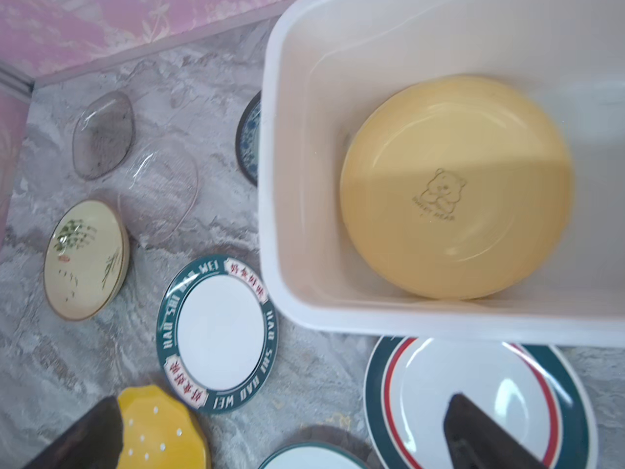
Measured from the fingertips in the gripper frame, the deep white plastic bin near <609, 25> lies 26.1 cm right, 10.4 cm up and 23.3 cm forward.
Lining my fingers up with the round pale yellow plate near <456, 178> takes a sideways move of 17.7 cm right.
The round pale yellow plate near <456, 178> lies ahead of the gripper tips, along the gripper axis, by 25.0 cm.
